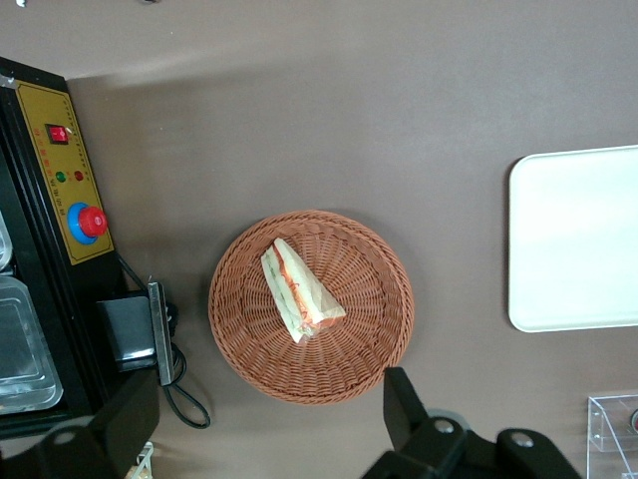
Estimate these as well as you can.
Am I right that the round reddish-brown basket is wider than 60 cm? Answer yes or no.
No
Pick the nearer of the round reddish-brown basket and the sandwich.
The sandwich
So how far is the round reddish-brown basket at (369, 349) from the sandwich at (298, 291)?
17 cm
